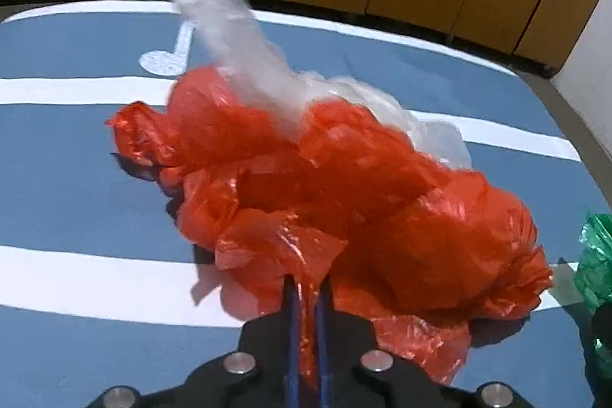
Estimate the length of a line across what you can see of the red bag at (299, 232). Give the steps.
Real span: about 7.6 cm
Opposite edges: (239, 285), (408, 139)
Apparent span = sqrt((408 - 239)^2 + (285 - 139)^2) = 223 px
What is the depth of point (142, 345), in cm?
12.8
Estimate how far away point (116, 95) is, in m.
0.215
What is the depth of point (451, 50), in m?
0.376
